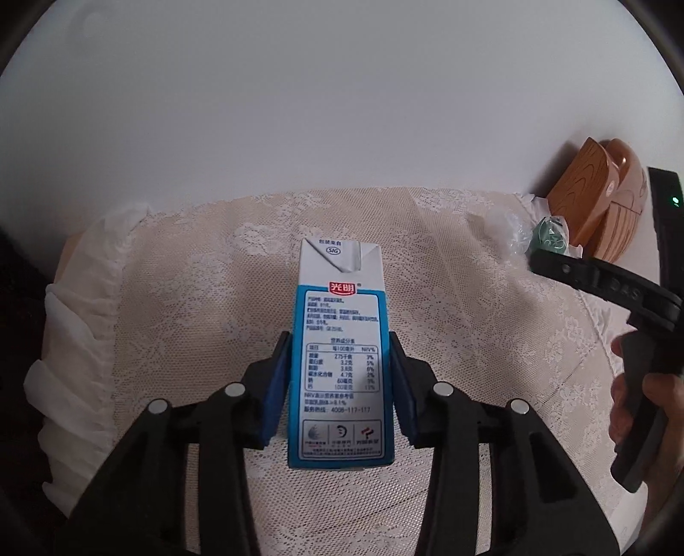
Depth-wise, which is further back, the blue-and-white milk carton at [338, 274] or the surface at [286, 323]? surface at [286, 323]
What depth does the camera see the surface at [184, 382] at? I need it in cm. 14.5
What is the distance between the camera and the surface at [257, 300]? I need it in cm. 18.9
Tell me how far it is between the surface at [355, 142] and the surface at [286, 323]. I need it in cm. 18.2
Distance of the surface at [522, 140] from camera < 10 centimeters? No.
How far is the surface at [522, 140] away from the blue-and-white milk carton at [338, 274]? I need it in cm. 36.9
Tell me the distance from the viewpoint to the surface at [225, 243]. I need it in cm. 21.0
